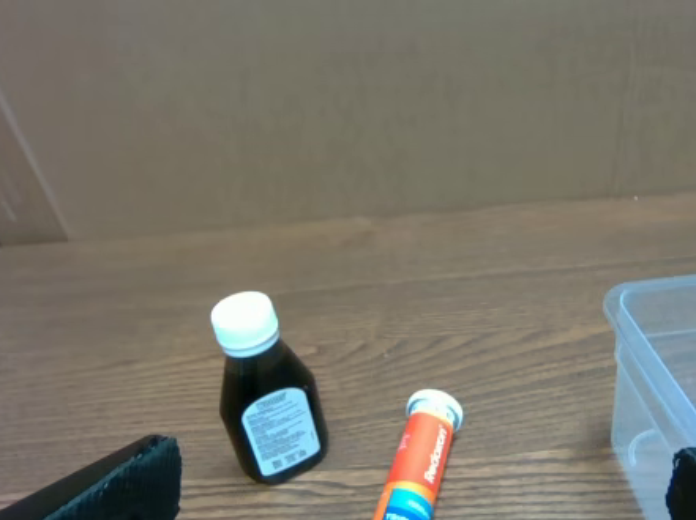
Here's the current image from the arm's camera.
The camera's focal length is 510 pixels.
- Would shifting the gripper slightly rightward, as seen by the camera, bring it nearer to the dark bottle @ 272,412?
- no
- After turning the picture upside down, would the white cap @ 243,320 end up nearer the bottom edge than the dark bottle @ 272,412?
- yes
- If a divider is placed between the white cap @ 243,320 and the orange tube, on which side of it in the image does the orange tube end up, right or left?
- right
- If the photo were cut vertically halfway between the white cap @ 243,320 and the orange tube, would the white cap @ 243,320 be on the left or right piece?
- left
